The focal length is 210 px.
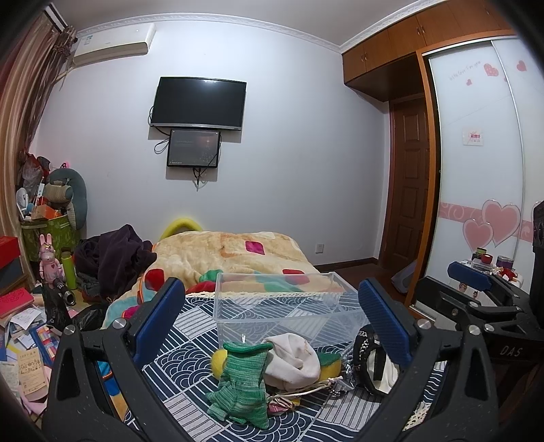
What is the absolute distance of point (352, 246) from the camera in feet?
7.337

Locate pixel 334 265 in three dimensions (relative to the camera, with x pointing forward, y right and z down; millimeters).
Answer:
(2183, 681, 498)

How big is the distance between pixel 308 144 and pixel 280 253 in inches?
48.85

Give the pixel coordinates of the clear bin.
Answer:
[289,305]

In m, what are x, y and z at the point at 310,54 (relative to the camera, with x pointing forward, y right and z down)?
(1.643, 0.398, -1.707)

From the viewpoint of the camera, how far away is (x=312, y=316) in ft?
0.900

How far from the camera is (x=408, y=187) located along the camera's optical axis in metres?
1.876

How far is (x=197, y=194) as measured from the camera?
5.138 feet

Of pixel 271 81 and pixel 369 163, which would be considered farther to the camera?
pixel 369 163

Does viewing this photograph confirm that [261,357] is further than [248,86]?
No

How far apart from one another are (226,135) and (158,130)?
0.563 m

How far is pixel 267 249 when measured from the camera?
959 millimetres

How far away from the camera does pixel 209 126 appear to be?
143.4 centimetres

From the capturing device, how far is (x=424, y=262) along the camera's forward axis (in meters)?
1.143

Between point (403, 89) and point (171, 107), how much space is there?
7.442 ft

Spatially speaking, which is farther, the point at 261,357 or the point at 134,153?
the point at 134,153

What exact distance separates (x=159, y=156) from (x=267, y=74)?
1.172 metres

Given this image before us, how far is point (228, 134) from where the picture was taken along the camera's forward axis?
5.122 ft
